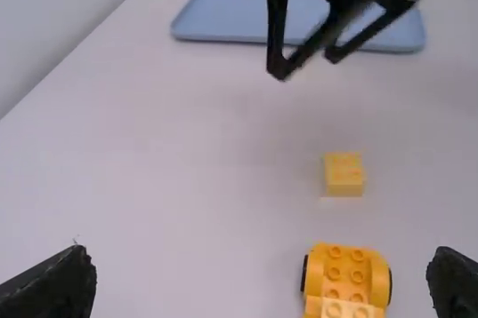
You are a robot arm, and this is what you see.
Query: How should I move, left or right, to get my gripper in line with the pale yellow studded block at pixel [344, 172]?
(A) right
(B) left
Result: (A)
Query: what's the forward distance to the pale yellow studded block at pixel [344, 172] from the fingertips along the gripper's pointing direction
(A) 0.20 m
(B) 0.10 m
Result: (A)
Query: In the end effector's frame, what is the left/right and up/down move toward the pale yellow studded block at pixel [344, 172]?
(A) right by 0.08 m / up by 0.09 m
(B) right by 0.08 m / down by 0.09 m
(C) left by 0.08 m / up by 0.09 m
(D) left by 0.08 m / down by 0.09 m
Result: (B)
